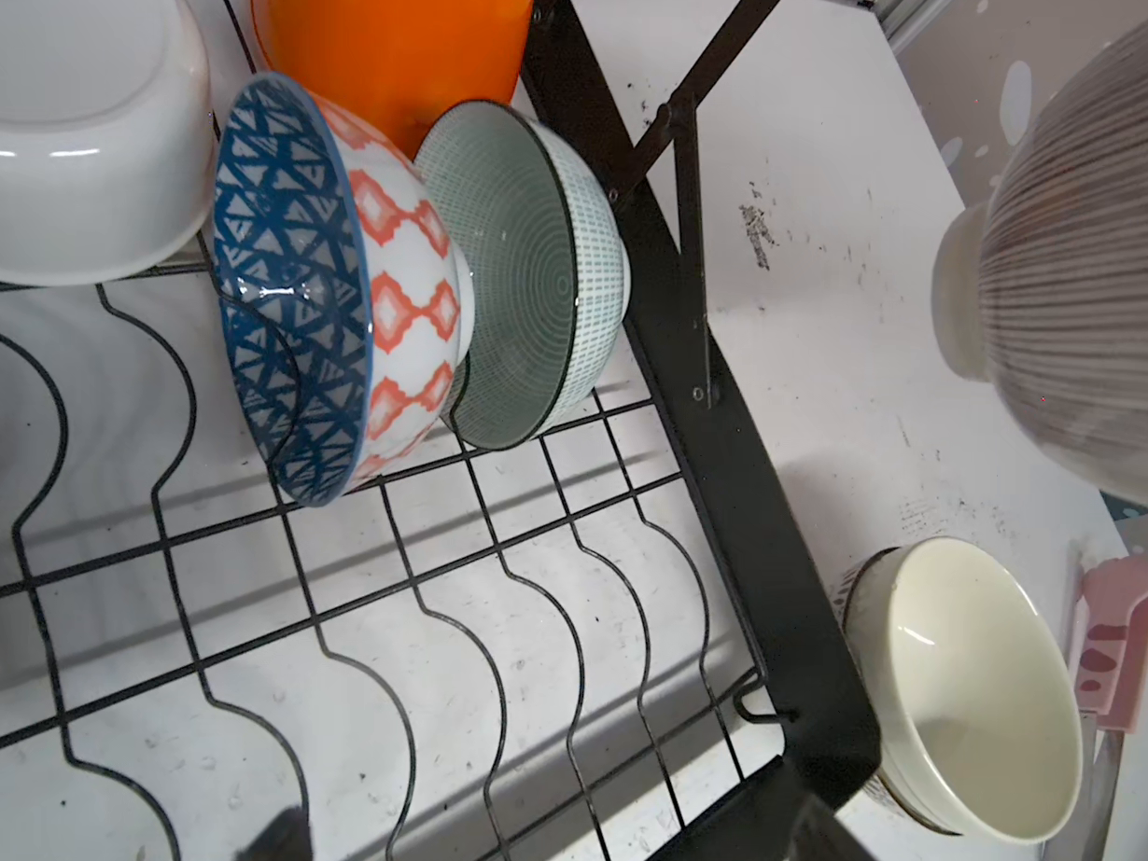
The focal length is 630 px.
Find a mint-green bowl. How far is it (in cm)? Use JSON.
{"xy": [521, 275], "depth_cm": 23.6}
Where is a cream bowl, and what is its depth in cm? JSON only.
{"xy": [975, 693], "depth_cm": 30.6}
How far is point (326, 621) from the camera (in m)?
0.213
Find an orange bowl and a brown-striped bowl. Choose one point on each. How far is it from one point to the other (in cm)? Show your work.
Orange bowl: at (395, 14), depth: about 22.5 cm
Brown-striped bowl: at (1129, 247), depth: about 13.5 cm
Offset across the image: about 21.0 cm
Depth offset = 22.5 - 13.5 = 9.0 cm
Distance = sqrt(offset across the image^2 + depth offset^2) = sqrt(21.0^2 + 9.0^2) = 22.8 cm
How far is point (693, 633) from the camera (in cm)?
29.5
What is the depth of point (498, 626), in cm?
25.3
